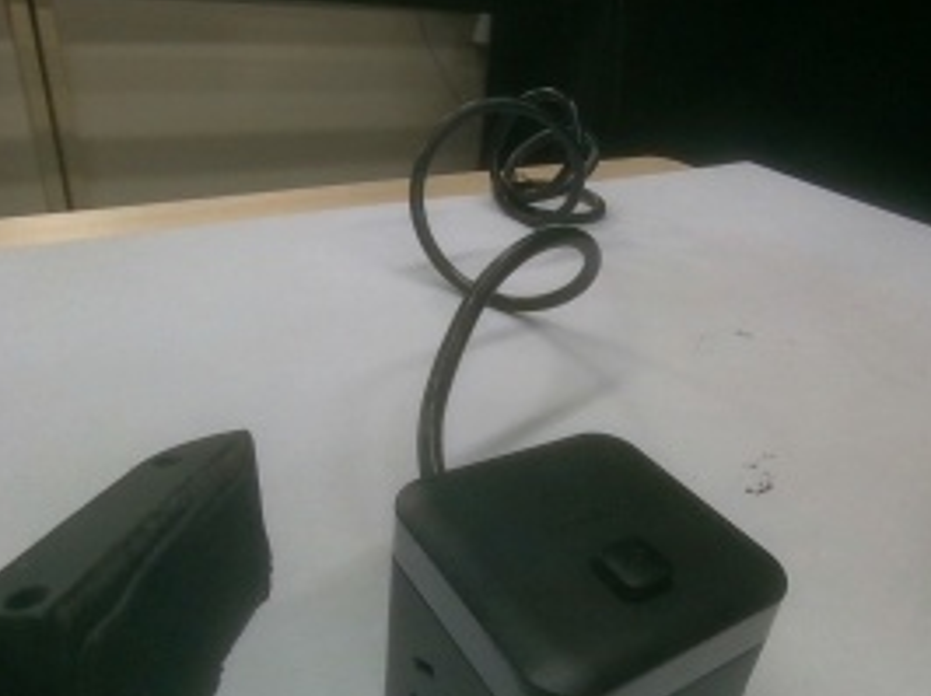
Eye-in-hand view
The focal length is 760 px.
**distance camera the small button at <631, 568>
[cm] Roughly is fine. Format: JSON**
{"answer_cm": 13}

